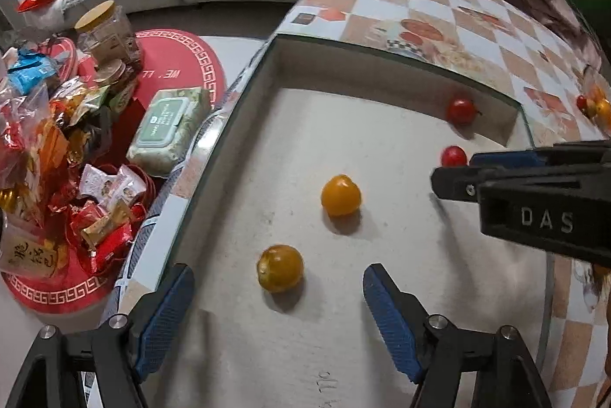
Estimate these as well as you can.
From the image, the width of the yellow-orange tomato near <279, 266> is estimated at 22 mm.
